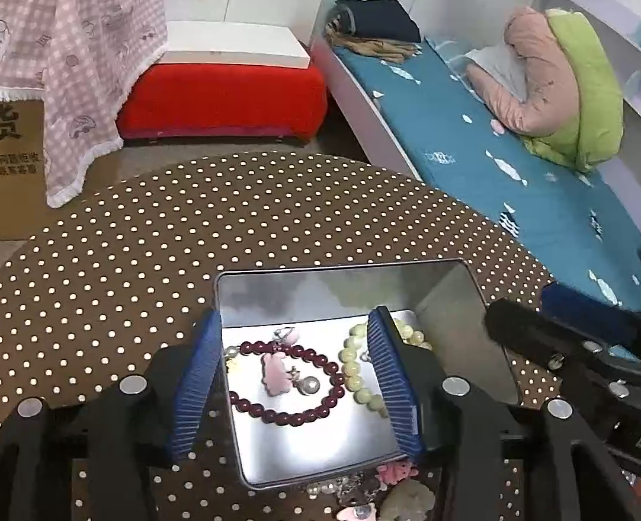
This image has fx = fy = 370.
what is distance between the counter near 118,301 and the dotted table near 154,242
Answer in inches. Reply in plain English. -> 2.0 inches
Report the depth value at the counter near 118,301. Answer in inches. Reply in plain English. -> The depth is 7.9 inches.
Quick one: the metal tin near 343,296 or the spot at 355,191, which is farther out from the camera? Reply in plain English. -> the spot at 355,191
Between the spot at 355,191 and the metal tin near 343,296, what's the distance in inches? Reply in plain English. -> They're about 5.4 inches apart.
Any idea how far the spot at 188,473 is from the spot at 90,144 in inches? Reply in plain English. -> They're about 29.2 inches apart.
